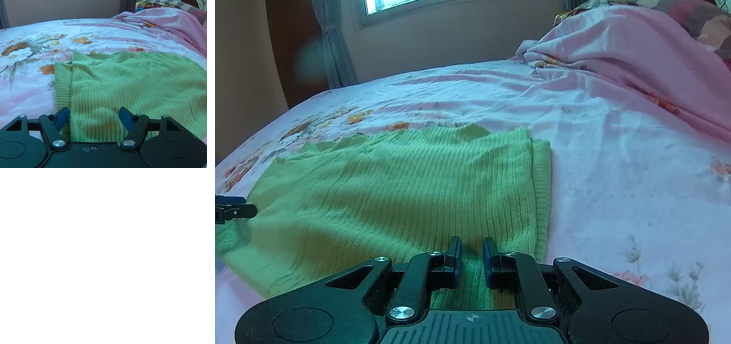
The green ribbed knit garment @ 129,84 and the floral bedsheet @ 17,62 sit about 283 millimetres from each other.
From the lens, the surface at 15,16 is about 1084 millimetres away.
Between the floral bedsheet @ 17,62 and the green ribbed knit garment @ 129,84, the lens is nearest to the green ribbed knit garment.
Between the surface at 71,120 and the surface at 114,11, the lens is nearest to the surface at 71,120.
Seen from the camera, the surface at 61,93 lies at a depth of 177 millimetres.
